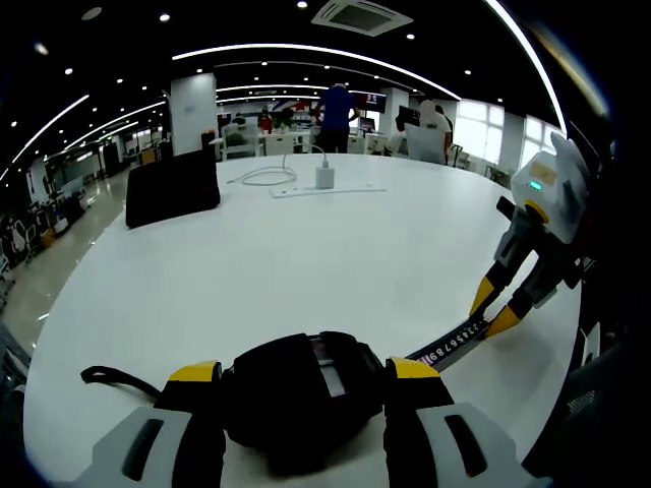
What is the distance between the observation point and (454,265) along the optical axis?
0.268 metres

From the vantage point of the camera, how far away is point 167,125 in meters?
3.824

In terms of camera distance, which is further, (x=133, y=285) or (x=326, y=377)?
(x=133, y=285)

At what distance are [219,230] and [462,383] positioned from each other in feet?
1.254

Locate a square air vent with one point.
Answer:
(356, 15)

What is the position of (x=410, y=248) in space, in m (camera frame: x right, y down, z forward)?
(0.145, -0.015, 0.300)

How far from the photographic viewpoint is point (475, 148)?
3.674 m

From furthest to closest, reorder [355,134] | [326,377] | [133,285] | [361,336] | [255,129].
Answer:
1. [355,134]
2. [255,129]
3. [133,285]
4. [361,336]
5. [326,377]

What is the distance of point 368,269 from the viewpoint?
258 mm

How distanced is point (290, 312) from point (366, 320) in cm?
7.3

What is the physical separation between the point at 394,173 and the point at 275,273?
26.73 inches

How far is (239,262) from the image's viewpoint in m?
0.264

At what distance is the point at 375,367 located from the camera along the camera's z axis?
8.9 cm

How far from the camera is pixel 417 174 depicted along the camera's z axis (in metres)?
0.774

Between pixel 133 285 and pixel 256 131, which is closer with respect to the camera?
pixel 133 285

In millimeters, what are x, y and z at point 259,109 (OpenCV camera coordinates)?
(-1530, -4300, 5021)

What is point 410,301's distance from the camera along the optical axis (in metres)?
0.215

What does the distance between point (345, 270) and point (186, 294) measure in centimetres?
18.8
